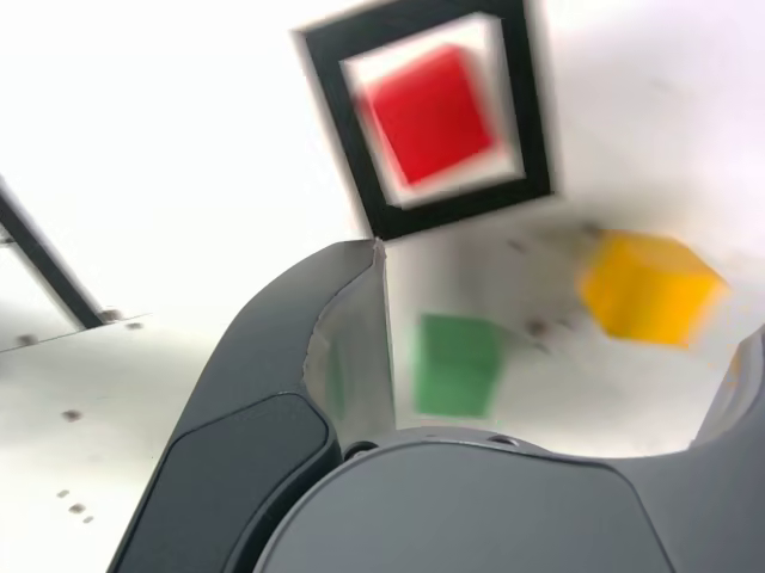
**which way should the yellow cube at (646, 289) move sideways to be horizontally centered in the image? one word please.**
left

**Compared to the yellow cube at (646, 289), does the red cube at (430, 112) lie to the left or the right in this wrist-camera image?**
left

**Is the green cube at (458, 364) more than 1.9 cm in width? Return a boolean.**
True

**Given that the green cube at (458, 364) won't move, must the yellow cube at (646, 289) go left or right to reach it?**
left

**Answer up or down. In the frame, which way is the red cube at (430, 112) from the green cube at (458, 364)?**
up

**which way does the red cube at (430, 112) move in the image to get to the yellow cube at (646, 289), up or down?**
down

